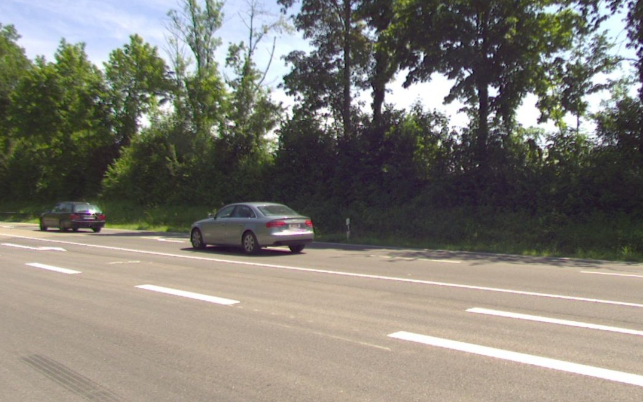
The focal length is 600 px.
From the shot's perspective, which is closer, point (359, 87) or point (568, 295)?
point (568, 295)

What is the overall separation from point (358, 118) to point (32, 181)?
42.0m

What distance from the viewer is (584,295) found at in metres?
8.68

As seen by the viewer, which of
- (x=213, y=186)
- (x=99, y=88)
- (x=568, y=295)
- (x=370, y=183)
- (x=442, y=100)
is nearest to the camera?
(x=568, y=295)

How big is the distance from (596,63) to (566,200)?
5682mm

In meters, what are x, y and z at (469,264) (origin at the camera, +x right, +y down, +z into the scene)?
(3.65, 1.53, 14.31)

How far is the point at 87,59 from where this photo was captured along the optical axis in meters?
55.4

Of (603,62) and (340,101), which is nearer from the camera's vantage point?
(603,62)

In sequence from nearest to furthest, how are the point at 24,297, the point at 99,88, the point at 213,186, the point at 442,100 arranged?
the point at 24,297
the point at 442,100
the point at 213,186
the point at 99,88

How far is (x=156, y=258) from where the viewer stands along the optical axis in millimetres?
17162

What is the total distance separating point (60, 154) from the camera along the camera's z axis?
57091mm

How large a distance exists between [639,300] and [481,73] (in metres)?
16.4

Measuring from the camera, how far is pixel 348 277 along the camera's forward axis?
11735 mm

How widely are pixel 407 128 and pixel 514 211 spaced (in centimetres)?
805

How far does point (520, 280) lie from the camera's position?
34.8 ft

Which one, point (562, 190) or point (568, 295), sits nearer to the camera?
point (568, 295)

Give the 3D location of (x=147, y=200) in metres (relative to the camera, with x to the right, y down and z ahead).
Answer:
(-11.84, -0.08, 43.31)

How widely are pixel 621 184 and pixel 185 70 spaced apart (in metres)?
36.6

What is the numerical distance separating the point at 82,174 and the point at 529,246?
44447mm

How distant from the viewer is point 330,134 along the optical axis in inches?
1284

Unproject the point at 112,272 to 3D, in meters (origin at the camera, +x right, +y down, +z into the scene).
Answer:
(-4.54, 1.53, 13.96)

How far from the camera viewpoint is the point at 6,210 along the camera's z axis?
2601 inches

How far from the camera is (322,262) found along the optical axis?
50.0 ft
